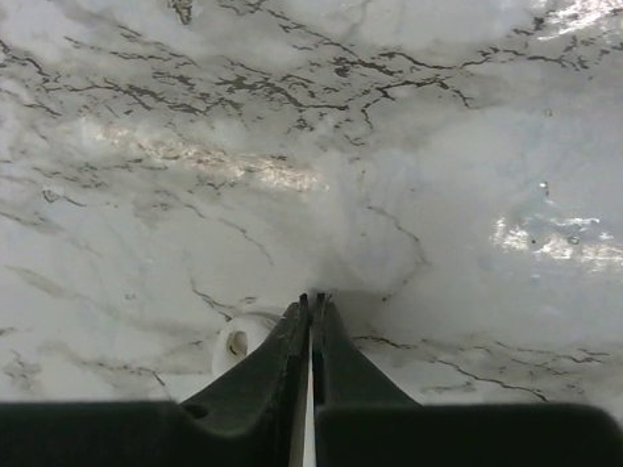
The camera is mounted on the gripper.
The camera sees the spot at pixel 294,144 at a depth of 0.13 m.
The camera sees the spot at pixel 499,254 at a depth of 0.13 m.
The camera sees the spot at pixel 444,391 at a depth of 0.15 m.
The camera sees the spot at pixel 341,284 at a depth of 0.15 m.
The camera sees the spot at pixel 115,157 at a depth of 0.15 m.
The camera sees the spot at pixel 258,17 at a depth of 0.12 m.
